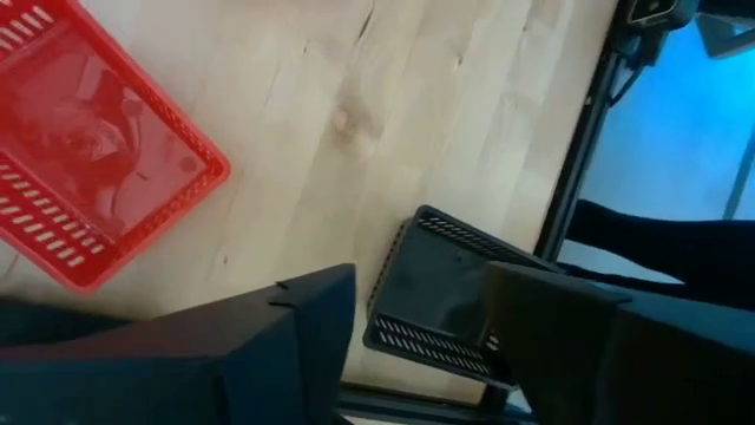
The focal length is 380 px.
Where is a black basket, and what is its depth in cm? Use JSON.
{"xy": [428, 328], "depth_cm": 37.7}
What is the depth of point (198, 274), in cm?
30.0
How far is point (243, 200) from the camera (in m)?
0.30
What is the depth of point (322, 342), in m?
0.07
